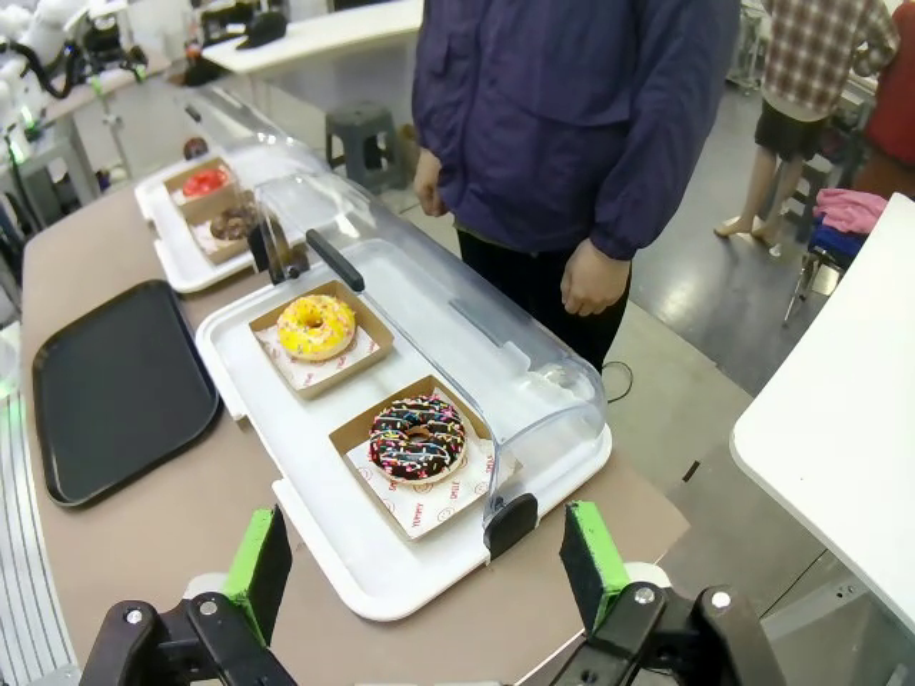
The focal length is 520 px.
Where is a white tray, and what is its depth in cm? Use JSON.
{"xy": [386, 575], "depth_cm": 42.9}
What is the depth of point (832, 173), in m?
2.031
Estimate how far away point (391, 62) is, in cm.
356.1
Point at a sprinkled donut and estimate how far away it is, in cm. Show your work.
Pixel: (418, 442)
Edges: (371, 439), (465, 439)
Size in the image = 465 - 371 = 94 px
True size ≈ 9.0 cm
Distance from the camera = focal length * true size / size in the image = 520 * 9.0 / 94 = 49.8 cm
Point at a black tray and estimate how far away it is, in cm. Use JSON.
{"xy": [125, 392], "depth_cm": 57.4}
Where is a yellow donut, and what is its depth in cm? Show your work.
Pixel: (316, 325)
Edges: (278, 327), (355, 327)
Size in the image = 355 - 278 = 77 px
True size ≈ 9.4 cm
Distance from the camera = focal length * true size / size in the image = 520 * 9.4 / 77 = 63.5 cm
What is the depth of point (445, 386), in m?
0.536
